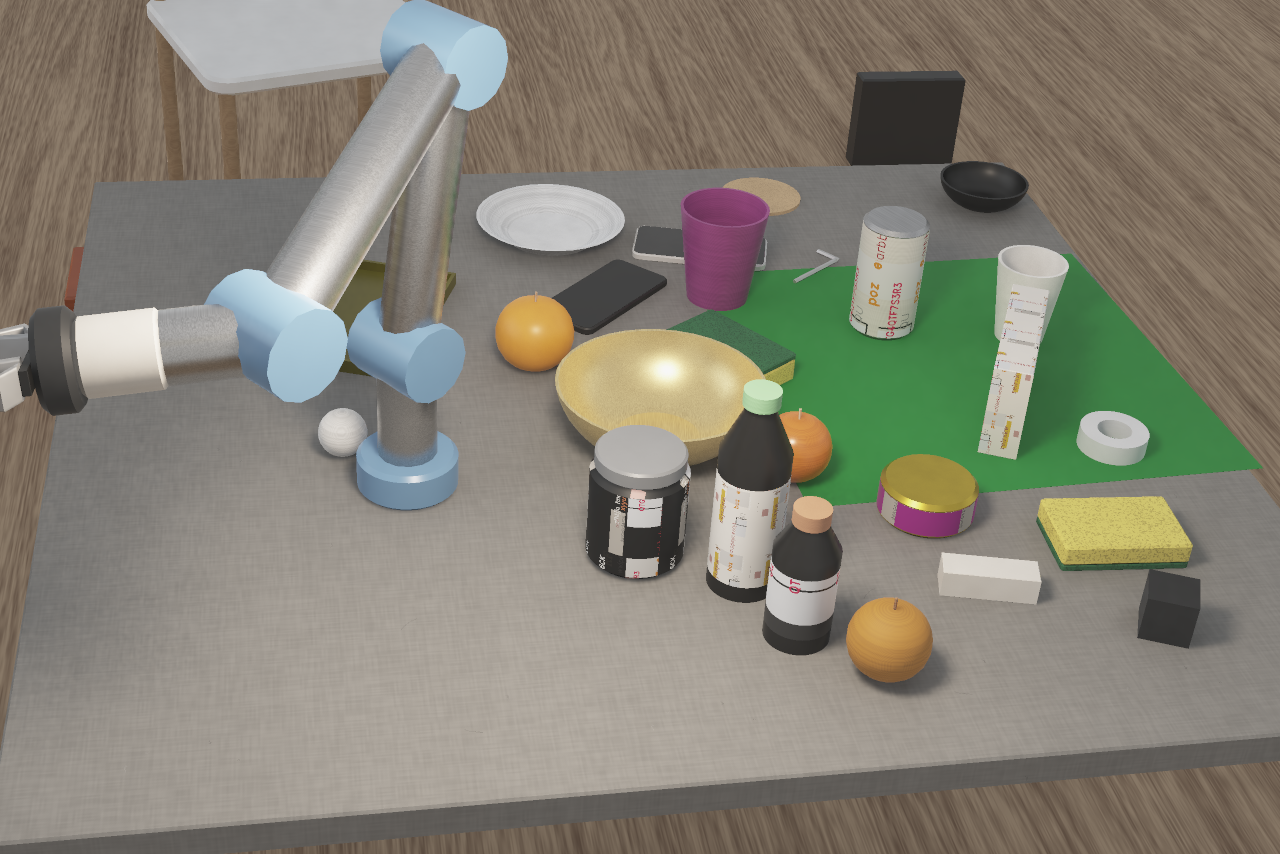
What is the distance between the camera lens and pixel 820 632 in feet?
4.544

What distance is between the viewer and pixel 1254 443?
3.042 metres

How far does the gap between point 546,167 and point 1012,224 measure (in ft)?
6.143

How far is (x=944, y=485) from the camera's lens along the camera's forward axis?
153.7 centimetres

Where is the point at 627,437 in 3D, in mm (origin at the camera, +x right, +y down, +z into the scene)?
(-10, 8, 1445)

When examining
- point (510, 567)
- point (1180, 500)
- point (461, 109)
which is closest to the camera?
point (461, 109)

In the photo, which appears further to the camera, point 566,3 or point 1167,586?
point 566,3

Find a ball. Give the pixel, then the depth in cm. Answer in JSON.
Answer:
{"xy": [342, 432], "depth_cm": 155.3}

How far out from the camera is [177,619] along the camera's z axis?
1.383 metres

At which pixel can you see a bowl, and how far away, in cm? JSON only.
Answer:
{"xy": [656, 386], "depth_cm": 168.1}

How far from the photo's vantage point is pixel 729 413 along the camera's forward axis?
1644mm

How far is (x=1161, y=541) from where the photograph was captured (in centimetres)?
150.5

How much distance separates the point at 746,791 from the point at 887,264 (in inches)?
25.93

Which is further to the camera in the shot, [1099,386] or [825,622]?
[1099,386]

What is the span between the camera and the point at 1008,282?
1778 mm

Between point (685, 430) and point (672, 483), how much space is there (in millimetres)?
230

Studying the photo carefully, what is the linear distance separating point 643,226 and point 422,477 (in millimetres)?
569

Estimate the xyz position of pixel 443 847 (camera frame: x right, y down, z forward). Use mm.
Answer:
(-237, 508, 2166)

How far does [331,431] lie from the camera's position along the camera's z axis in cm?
155.4
